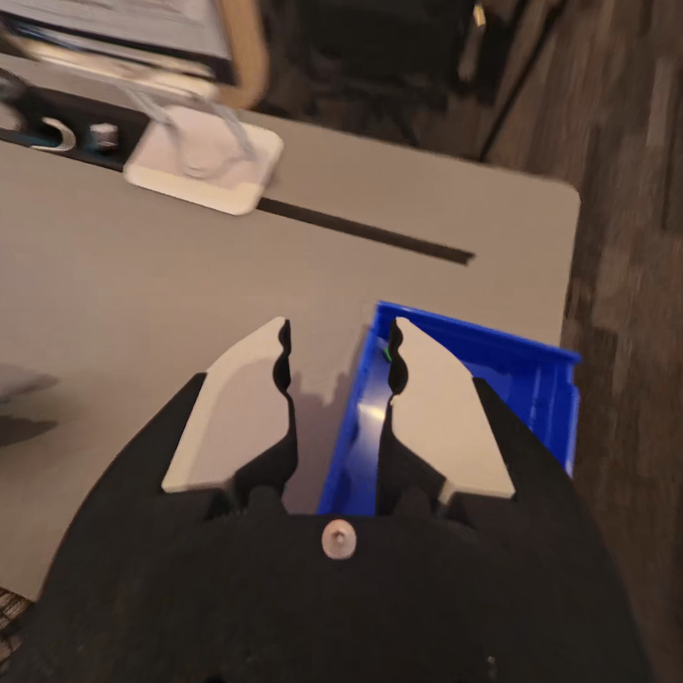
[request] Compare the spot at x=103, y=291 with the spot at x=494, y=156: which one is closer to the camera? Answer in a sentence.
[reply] In the comparison between the spot at x=103, y=291 and the spot at x=494, y=156, the closer to the camera is the spot at x=103, y=291.
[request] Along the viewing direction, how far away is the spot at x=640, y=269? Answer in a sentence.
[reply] The spot at x=640, y=269 lies at roughly 118.8cm from the camera.
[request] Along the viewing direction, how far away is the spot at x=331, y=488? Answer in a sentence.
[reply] The camera is separated from the spot at x=331, y=488 by 27.6cm.
